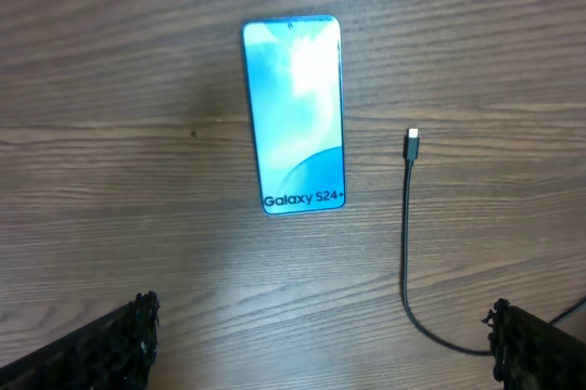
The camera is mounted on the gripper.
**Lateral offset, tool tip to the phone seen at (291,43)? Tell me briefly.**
From here, 28 mm left.

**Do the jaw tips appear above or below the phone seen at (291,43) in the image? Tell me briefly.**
The jaw tips appear below the phone seen at (291,43) in the image.

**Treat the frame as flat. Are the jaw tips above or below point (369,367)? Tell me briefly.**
In the frame, the jaw tips are above point (369,367).

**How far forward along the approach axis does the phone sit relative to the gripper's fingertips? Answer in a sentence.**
It's 223 mm.

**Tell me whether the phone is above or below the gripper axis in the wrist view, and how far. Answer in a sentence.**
That's 58 mm up, gripper frame.

